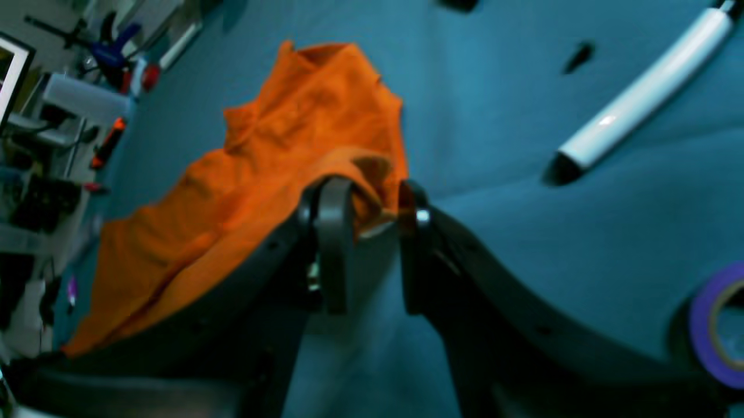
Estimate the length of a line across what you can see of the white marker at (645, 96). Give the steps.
True size: about 1.8 cm
Opposite edges: (632, 82), (658, 109)
Size in pixels = sqrt((658 - 632)^2 + (109 - 82)^2) = 37 px
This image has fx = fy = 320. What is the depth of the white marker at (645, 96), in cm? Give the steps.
Distance = focal length * true size / size in pixels = 320 * 1.8 / 37 = 15.6 cm
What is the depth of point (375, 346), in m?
0.22
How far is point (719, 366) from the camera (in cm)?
12.1
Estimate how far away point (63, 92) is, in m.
0.58
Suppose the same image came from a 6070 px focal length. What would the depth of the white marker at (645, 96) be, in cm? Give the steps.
Distance = focal length * true size / size in pixels = 6070 * 1.8 / 37 = 295.3 cm
